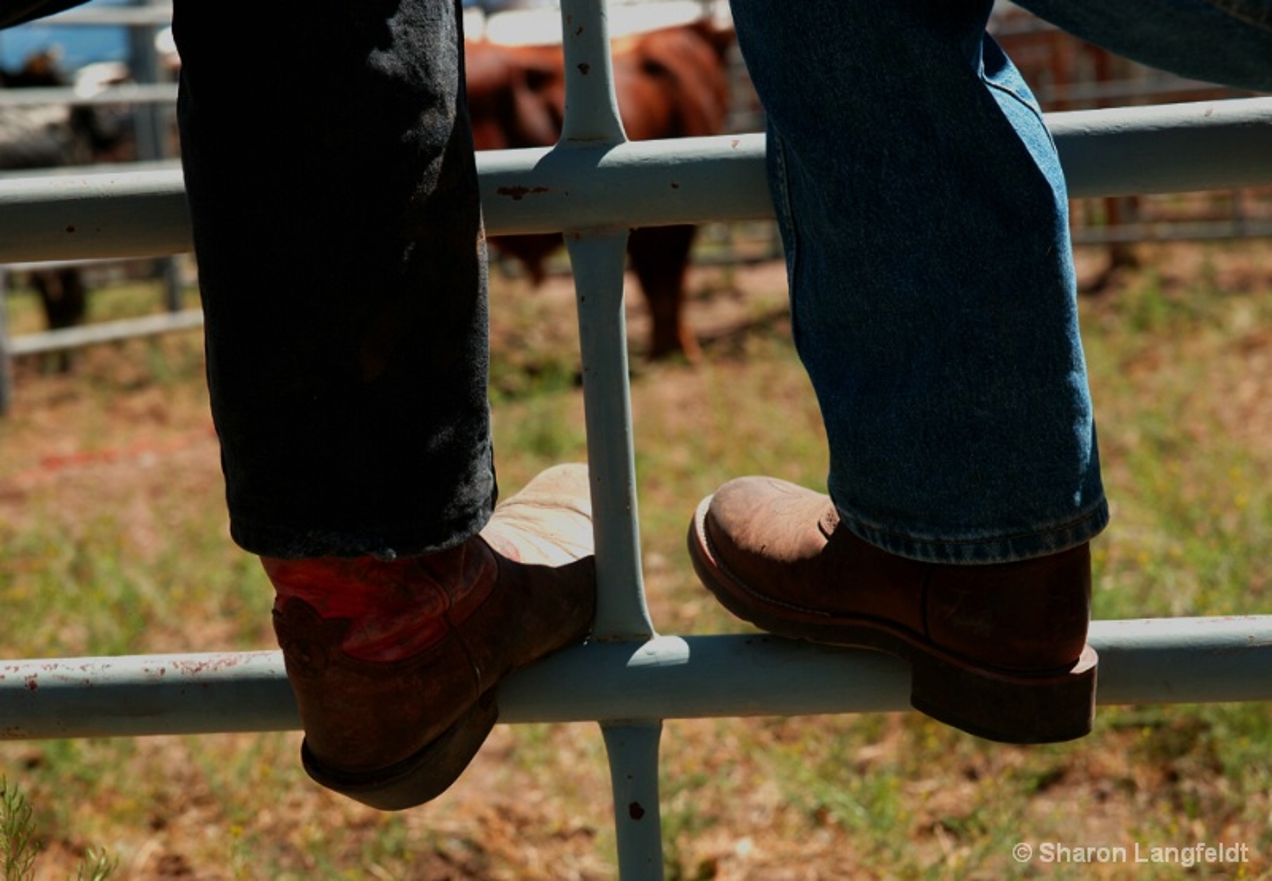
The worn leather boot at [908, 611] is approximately 0.09 m in width.
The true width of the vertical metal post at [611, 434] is 0.03 m.
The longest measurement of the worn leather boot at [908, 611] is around 0.28 m.
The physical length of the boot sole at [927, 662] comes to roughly 0.28 m.
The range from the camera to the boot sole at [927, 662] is 1.29 m.
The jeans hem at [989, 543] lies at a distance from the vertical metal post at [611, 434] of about 0.27 m.
